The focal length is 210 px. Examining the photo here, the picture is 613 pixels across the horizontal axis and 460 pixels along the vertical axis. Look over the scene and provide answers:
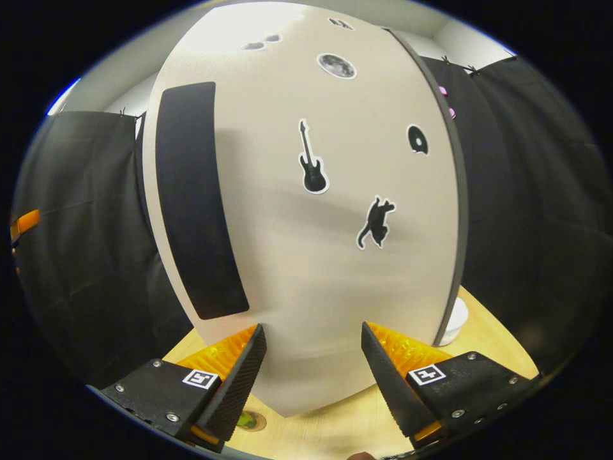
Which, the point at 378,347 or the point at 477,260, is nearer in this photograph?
the point at 378,347

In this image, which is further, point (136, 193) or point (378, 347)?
point (136, 193)

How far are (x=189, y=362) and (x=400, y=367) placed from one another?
0.397ft

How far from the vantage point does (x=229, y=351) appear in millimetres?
102

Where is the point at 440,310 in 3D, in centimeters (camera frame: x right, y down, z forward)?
(23.0, 15.4, 26.9)

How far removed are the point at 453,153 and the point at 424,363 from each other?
0.934ft

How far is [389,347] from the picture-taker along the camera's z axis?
0.343 ft

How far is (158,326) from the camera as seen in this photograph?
2.558 ft

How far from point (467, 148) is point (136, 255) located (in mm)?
1692

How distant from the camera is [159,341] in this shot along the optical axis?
0.74m

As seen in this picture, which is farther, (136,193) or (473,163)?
(136,193)

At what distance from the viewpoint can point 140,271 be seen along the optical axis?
0.78 m

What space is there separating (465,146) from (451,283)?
78.2 cm

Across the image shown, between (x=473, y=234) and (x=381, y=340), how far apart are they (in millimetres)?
913

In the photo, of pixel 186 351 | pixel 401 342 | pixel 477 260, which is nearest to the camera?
pixel 401 342

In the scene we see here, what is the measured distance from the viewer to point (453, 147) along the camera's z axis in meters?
0.21

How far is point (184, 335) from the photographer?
901 mm

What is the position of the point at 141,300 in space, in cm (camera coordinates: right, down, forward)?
(-86.3, 40.8, 73.8)

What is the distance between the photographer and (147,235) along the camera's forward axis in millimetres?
857

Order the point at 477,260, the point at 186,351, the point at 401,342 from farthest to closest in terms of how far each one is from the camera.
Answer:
1. the point at 477,260
2. the point at 186,351
3. the point at 401,342

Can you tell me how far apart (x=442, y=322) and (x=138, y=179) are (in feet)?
4.68

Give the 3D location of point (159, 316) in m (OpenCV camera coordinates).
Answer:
(-0.812, 0.534, 0.810)

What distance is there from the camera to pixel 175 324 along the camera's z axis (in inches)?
34.51
